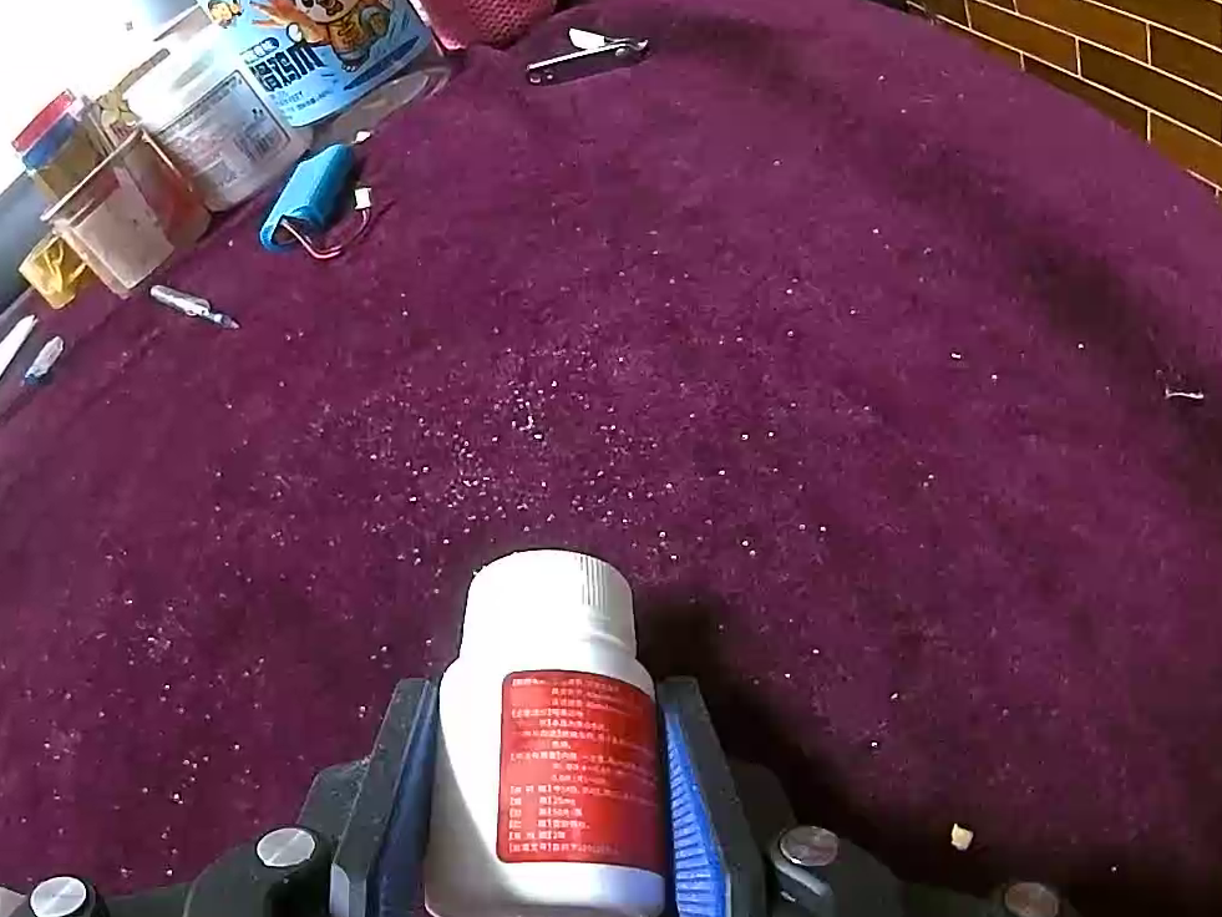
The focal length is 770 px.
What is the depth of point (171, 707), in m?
0.186
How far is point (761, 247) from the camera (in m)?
0.188
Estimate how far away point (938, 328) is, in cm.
14.8
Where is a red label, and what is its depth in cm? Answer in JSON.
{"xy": [582, 778], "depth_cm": 9.4}
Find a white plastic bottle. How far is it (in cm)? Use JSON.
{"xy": [547, 834], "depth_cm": 8.9}
